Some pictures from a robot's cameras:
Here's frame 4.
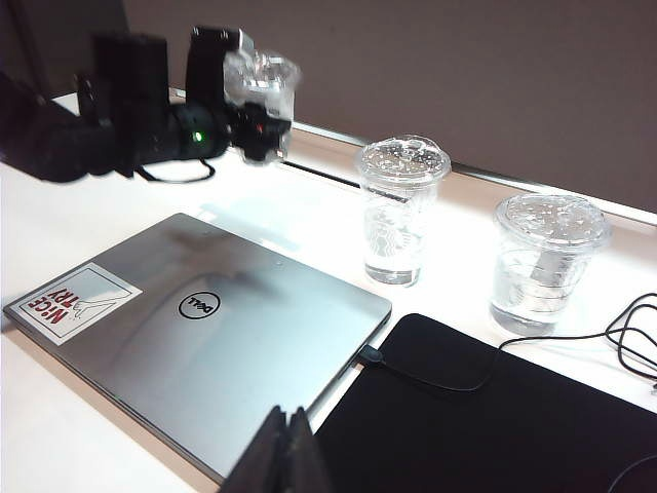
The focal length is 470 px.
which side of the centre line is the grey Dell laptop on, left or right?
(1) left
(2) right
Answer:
(1) left
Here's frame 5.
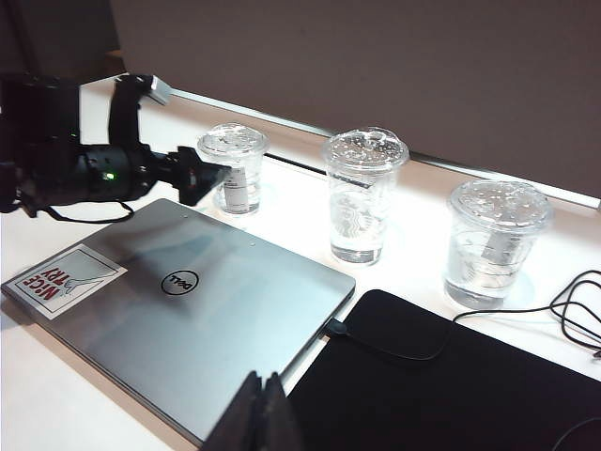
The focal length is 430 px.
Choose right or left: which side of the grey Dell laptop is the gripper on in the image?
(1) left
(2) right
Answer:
(2) right
